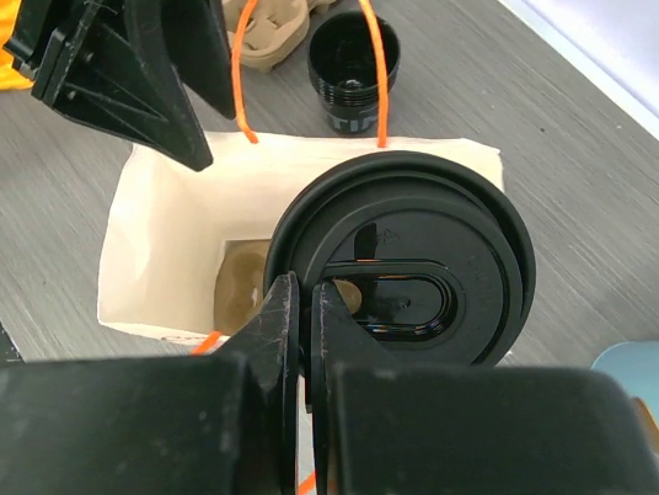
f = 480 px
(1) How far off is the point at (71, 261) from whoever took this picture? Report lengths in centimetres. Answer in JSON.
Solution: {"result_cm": 53.5}
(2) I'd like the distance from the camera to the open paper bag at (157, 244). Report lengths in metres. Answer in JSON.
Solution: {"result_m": 0.293}
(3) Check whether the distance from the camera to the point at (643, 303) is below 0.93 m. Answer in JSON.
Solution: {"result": true}
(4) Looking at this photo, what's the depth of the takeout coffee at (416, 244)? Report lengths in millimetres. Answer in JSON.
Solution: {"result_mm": 143}
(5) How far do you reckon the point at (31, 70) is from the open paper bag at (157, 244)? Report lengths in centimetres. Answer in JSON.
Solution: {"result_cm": 11.9}
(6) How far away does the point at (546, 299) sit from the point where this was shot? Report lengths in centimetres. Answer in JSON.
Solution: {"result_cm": 51.4}
